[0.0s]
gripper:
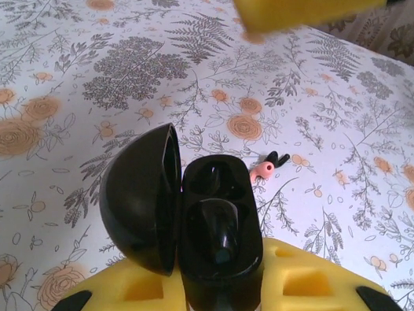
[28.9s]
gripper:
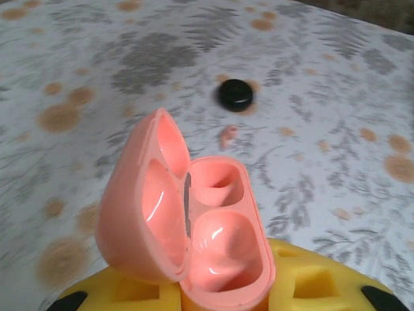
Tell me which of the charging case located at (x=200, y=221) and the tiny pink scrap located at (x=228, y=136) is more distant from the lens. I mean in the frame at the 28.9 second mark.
The tiny pink scrap
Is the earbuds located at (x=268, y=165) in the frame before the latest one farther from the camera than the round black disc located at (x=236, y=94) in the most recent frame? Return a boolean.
False
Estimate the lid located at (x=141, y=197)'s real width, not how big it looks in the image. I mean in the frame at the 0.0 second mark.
2 cm
